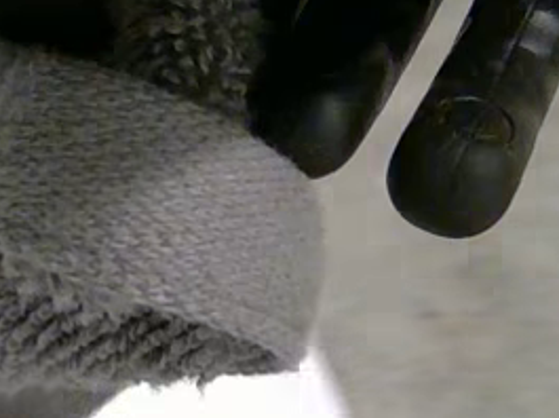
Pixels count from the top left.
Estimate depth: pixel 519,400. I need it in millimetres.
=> 666 mm
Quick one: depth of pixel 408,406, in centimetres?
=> 70.3 cm
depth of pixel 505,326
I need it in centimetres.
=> 66.2 cm
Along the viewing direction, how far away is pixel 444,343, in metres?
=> 0.684 m
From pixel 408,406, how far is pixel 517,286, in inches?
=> 5.4 in
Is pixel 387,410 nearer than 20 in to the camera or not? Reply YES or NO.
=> NO
